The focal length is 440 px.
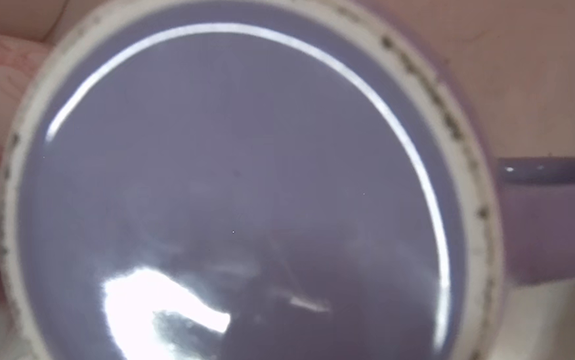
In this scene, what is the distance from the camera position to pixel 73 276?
6.5cm

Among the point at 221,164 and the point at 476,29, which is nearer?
the point at 221,164

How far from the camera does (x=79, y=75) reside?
0.203 feet

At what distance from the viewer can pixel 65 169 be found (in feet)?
0.210

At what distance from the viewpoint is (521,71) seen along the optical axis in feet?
0.419

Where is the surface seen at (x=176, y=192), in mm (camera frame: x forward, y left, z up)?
(61, 16, -2)

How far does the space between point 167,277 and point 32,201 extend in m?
0.024

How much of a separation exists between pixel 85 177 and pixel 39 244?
13mm

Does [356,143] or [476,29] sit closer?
[356,143]

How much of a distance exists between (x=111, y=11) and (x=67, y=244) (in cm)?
3.2

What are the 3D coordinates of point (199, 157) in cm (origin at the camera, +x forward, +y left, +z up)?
(6.0, 1.2, 0.3)

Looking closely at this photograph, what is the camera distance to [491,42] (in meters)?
0.128

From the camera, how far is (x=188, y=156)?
6.0 cm

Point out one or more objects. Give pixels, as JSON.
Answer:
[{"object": "purple mug", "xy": [244, 236]}]

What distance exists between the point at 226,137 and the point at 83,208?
25mm

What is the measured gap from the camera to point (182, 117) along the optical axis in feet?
0.196

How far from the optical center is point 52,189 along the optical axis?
2.55 inches
